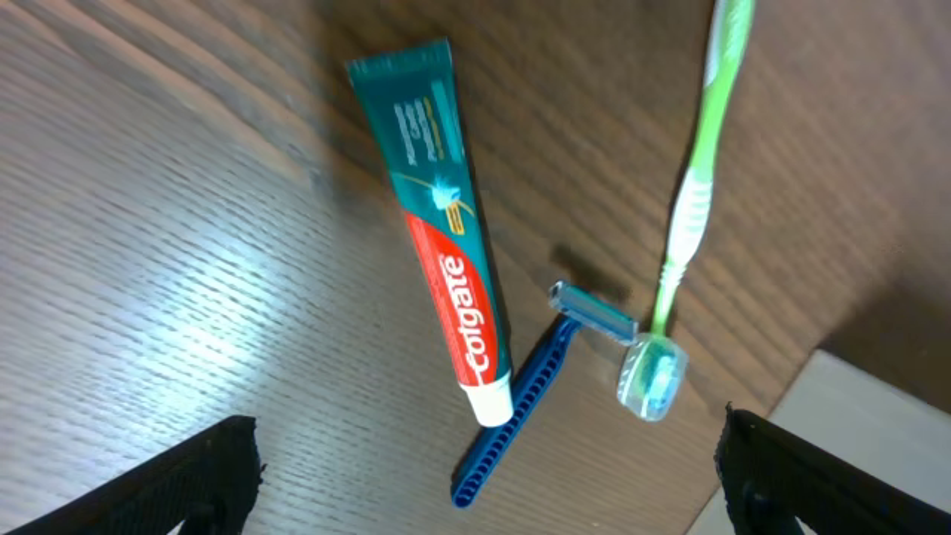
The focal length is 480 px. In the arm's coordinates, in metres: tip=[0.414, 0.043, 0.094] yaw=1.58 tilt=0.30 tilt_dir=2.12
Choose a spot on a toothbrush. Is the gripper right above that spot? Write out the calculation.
Toothbrush: at (731, 23)
Spot straight below the gripper: (411, 278)
Error right in the picture ≈ 0.120 m
Error up in the picture ≈ 0.096 m
Picture right, in the arm's axes = (cos(yaw), sin(yaw)) = (cos(1.58), sin(1.58)) = (-0.009, 1.000)
Picture up, in the arm's axes = (-sin(yaw), cos(yaw)) = (-1.000, -0.009)
Move = error right × picture right + error up × picture up = 0.120 × (-0.009, 1.000) + 0.096 × (-1.000, -0.009) = (-0.097, 0.119) m
New position = tip + move = (0.414, 0.043) + (-0.097, 0.119) = (0.317, 0.162) m
Length of the move = √((-0.097)² + 0.119²) = 0.154 m
Lined up (within 0.02 m)? 0.154 ≥ 0.02, so no
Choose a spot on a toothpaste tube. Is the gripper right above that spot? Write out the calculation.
Toothpaste tube: at (404, 86)
Spot straight below the gripper: (411, 278)
Error right in the picture ≈ -0.001 m
Error up in the picture ≈ 0.070 m
Picture right, in the arm's axes = (cos(yaw), sin(yaw)) = (cos(1.58), sin(1.58)) = (-0.009, 1.000)
Picture up, in the arm's axes = (-sin(yaw), cos(yaw)) = (-1.000, -0.009)
Move = error right × picture right + error up × picture up = -0.001 × (-0.009, 1.000) + 0.070 × (-1.000, -0.009) = (-0.070, -0.002) m
New position = tip + move = (0.414, 0.043) + (-0.070, -0.002) = (0.344, 0.041) m
Length of the move = √((-0.070)² + (-0.002)²) = 0.070 m
Lined up (within 0.02 m)? 0.070 ≥ 0.02, so no
